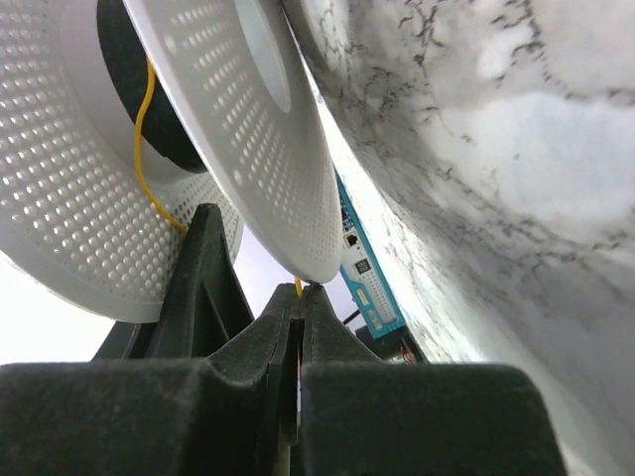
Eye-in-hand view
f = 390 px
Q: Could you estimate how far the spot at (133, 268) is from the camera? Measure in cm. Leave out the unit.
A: 14.3
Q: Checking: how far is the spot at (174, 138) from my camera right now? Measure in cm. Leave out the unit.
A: 15.1
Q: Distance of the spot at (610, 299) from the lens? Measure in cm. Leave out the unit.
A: 6.4
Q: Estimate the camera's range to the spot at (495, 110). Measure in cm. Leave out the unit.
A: 7.1
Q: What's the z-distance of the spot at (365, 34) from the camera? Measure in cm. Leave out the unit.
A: 11.7
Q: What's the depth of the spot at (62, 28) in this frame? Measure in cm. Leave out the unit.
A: 13.9
